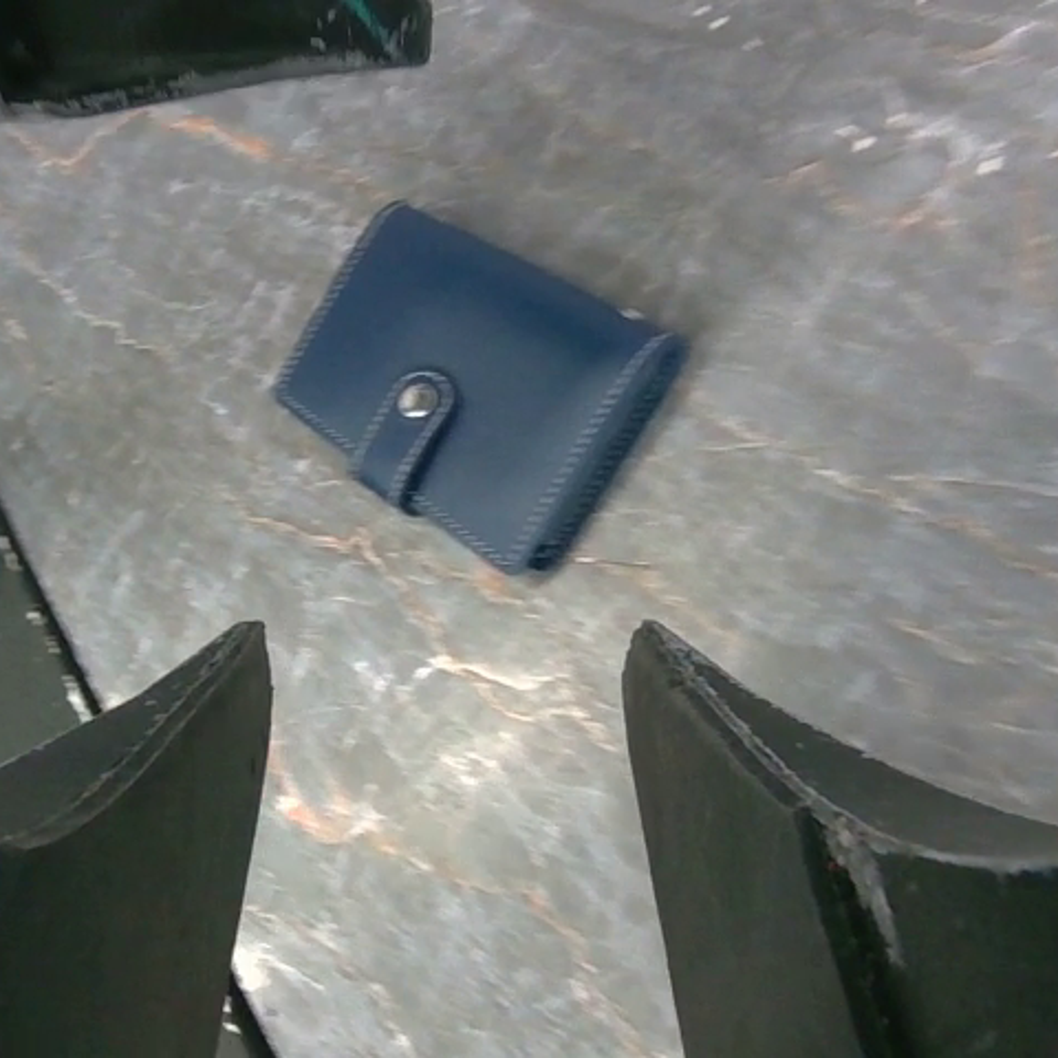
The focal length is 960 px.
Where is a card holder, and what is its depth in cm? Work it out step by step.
Position in the image: (477, 380)
Endpoints: (399, 509), (539, 270)
Size in pixels = √((539 - 399)² + (509 - 270)²) = 277 px
Real size ≈ 7.8 cm
Distance from the camera = focal length · real size / size in pixels = 960 · 7.8 / 277 = 27.0 cm
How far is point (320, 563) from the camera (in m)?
0.298
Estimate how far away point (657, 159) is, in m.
0.274
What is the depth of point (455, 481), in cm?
26.5
